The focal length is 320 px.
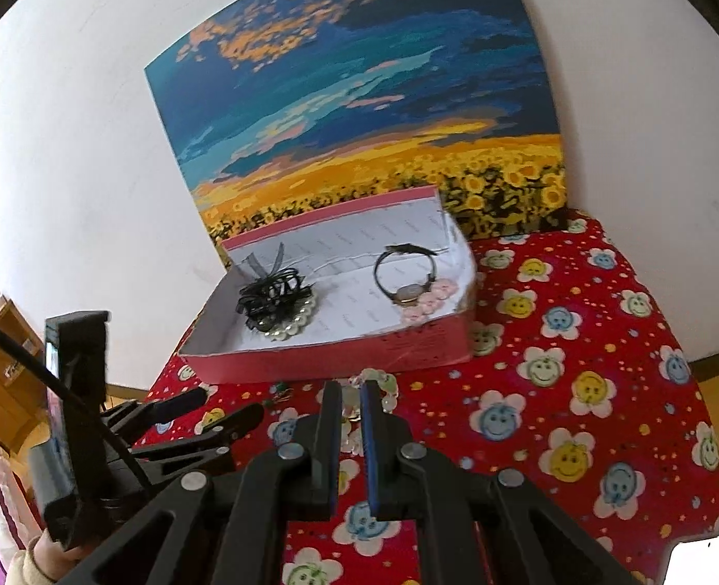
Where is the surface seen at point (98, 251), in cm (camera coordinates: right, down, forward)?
(-65.0, -11.3, 59.1)

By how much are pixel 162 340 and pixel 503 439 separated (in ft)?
2.859

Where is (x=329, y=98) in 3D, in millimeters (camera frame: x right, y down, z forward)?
(-31, -220, 309)

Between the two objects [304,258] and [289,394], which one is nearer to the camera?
[289,394]

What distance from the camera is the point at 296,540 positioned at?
15.7 cm

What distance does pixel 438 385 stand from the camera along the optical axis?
8.92 inches

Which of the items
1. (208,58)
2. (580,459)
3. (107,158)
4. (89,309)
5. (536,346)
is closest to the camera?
(580,459)

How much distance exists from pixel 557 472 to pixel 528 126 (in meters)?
0.326

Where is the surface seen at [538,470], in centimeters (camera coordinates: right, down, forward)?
(11.2, 10.7, 14.9)

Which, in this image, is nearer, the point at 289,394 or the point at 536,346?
the point at 536,346

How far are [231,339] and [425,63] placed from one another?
1.263 feet

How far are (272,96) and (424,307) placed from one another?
297mm

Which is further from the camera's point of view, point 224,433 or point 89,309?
point 89,309

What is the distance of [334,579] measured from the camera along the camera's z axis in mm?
129

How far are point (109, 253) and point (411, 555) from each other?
0.820 m

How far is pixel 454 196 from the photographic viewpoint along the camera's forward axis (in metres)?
0.343

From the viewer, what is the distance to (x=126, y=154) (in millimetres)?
421

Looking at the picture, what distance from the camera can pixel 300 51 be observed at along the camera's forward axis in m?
0.280

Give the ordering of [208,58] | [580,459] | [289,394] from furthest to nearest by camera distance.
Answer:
[208,58], [289,394], [580,459]

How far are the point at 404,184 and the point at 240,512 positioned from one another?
1.160 ft

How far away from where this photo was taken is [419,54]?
262 millimetres

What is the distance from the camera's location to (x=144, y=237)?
0.539 metres

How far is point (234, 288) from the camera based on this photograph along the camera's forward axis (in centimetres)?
39.3
